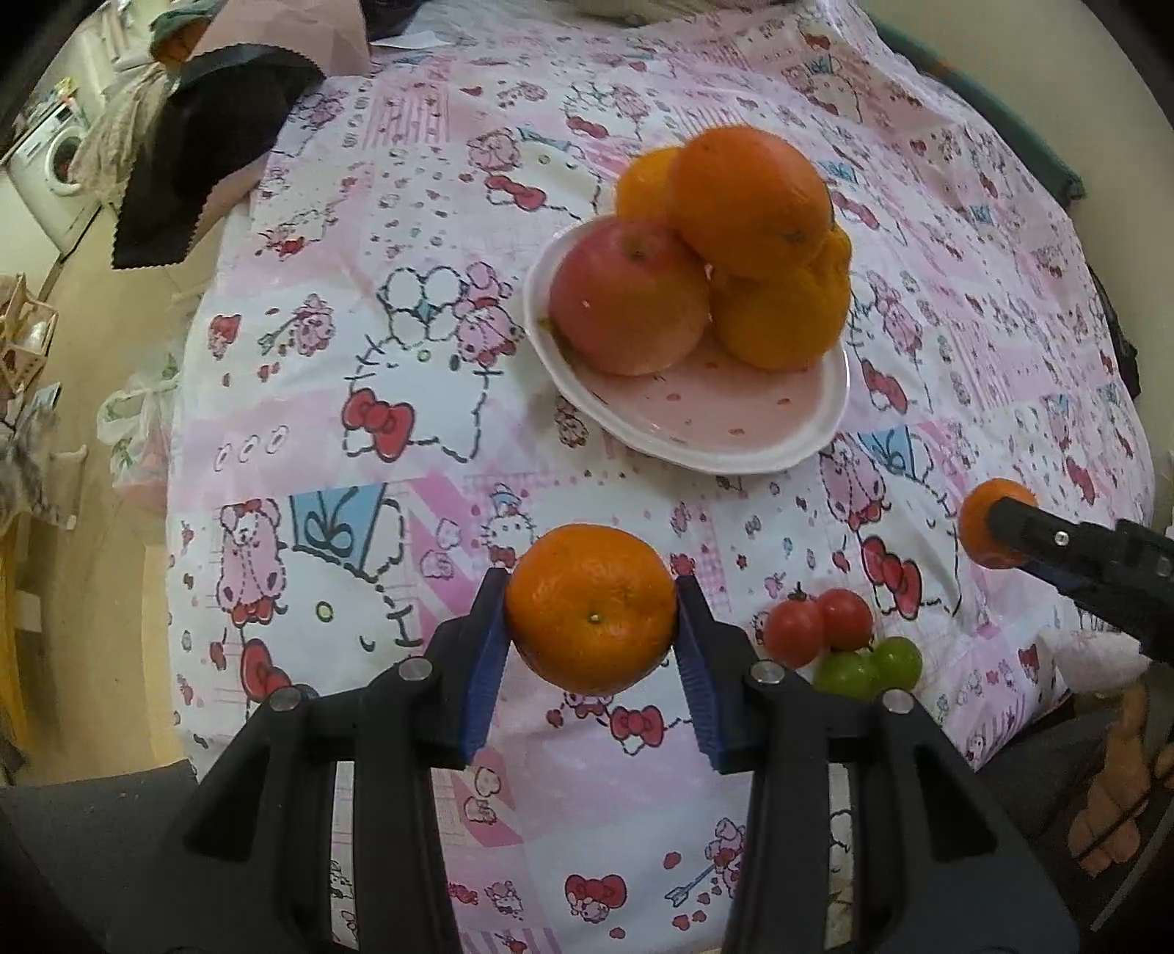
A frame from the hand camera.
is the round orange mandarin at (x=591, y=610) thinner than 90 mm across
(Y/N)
Y.
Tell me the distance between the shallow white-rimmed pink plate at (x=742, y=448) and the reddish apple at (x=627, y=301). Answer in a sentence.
The real-world distance between the shallow white-rimmed pink plate at (x=742, y=448) and the reddish apple at (x=627, y=301) is approximately 95 mm.
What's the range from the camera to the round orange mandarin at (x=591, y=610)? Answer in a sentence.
From where the picture was taken, the round orange mandarin at (x=591, y=610) is about 97 mm away.
